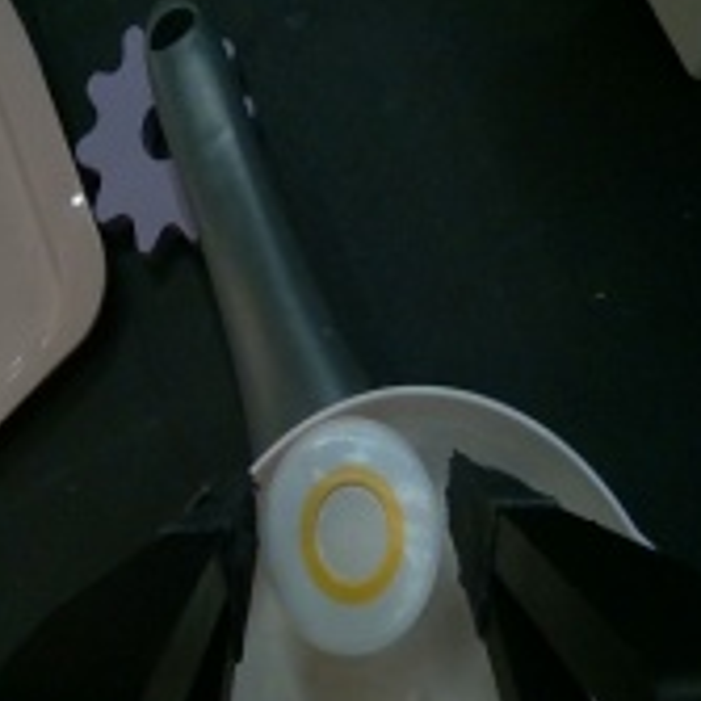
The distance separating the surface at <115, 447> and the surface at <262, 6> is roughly 11 centimetres.
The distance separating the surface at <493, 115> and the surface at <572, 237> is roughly 3 centimetres.
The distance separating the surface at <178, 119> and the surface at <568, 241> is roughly 11 centimetres.
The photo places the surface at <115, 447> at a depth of 19 centimetres.
